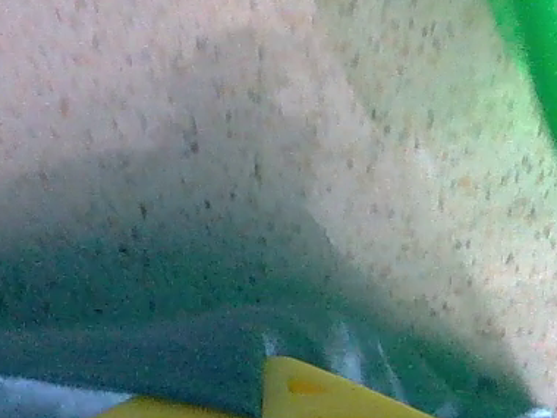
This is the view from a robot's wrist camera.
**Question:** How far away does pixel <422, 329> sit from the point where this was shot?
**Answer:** 210 mm

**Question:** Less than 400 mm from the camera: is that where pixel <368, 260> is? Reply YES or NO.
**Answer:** YES

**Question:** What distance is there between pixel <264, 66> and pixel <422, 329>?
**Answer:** 108 mm

